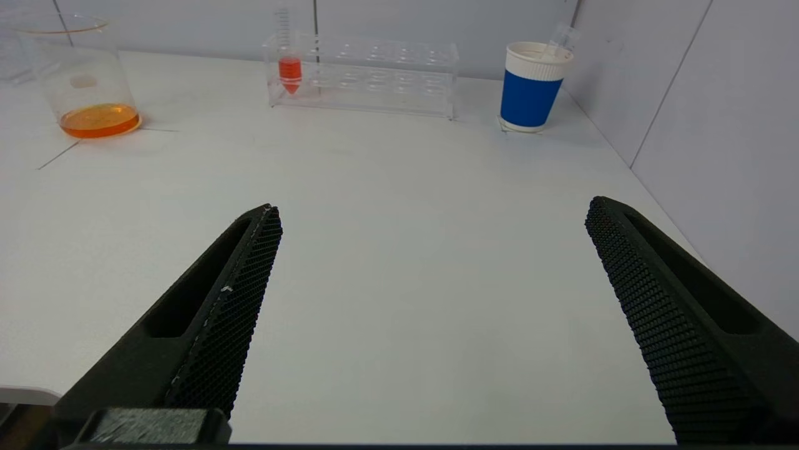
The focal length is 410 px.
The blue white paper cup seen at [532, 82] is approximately 63 millimetres in width.
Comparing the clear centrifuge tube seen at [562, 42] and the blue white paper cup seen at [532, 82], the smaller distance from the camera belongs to the blue white paper cup.
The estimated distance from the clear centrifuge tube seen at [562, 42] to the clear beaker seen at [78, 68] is 627 millimetres.
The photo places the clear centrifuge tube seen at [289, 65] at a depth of 502 millimetres.
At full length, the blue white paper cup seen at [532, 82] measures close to 110 millimetres.
